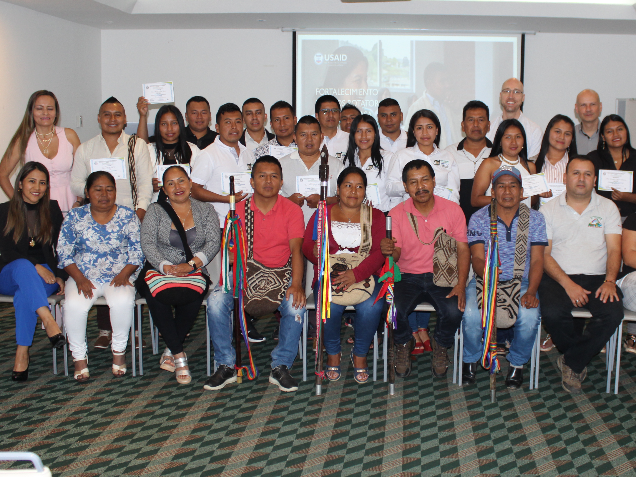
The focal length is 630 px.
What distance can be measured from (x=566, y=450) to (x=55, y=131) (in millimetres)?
4206

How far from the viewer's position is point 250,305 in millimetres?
3974

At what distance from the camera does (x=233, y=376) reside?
13.4 ft

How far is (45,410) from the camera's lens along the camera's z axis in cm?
376

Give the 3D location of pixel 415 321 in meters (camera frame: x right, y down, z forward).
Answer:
(0.69, 0.58, 4.34)

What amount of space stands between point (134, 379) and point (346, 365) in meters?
1.38

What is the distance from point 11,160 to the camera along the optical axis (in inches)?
191

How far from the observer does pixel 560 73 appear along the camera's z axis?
757 centimetres

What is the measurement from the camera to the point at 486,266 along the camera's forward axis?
376cm

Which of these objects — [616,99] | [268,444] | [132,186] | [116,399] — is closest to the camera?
[268,444]

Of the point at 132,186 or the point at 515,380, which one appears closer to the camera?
the point at 515,380

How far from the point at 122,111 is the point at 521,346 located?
3.36m

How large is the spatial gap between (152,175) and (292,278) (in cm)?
164

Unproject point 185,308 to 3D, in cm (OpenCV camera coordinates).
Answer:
(-85, 45, 416)

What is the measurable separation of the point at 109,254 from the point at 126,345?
636 millimetres

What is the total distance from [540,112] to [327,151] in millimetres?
4285

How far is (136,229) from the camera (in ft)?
14.1

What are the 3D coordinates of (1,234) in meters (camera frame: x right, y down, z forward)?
(-2.03, -0.03, 4.24)

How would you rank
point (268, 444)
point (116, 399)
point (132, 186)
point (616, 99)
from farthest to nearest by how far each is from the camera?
point (616, 99)
point (132, 186)
point (116, 399)
point (268, 444)

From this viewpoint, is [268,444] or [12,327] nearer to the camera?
[268,444]

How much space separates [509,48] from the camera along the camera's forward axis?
296 inches

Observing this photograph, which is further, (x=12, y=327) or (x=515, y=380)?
(x=12, y=327)

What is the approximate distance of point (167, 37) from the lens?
7987 millimetres
